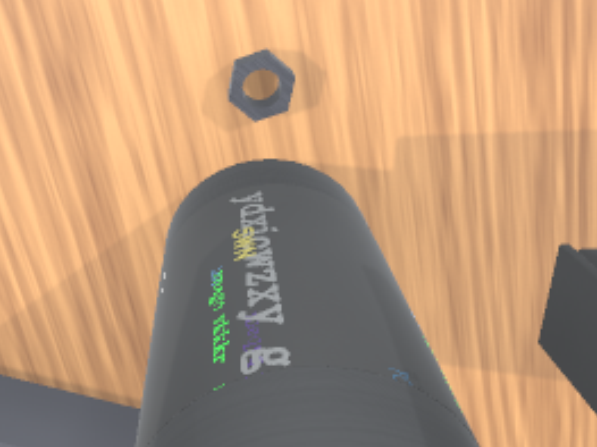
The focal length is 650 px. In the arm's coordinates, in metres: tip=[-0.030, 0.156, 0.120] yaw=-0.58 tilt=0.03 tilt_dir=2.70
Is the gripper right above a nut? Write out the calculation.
Nut: pixel (268, 103)
Spot straight below the gripper: (245, 136)
Offset right in the picture ~ 0.005 m
Offset up in the picture ~ 0.009 m
Picture right, in the arm's axes = (cos(yaw), sin(yaw)) = (cos(-0.58), sin(-0.58)) = (0.836, -0.548)
Picture up, in the arm's axes = (-sin(yaw), cos(yaw)) = (0.548, 0.836)
Move = offset right * picture right + offset up * picture up = 0.005 * (0.836, -0.548) + 0.009 * (0.548, 0.836) = (0.009, 0.005) m
New position = tip + move = (-0.030, 0.156) + (0.009, 0.005) = (-0.021, 0.161) m
Distance to move = sqrt(0.009**2 + 0.005**2) = 0.010 m
Lined up (within 0.02 m)? 0.010 < 0.02, so yes
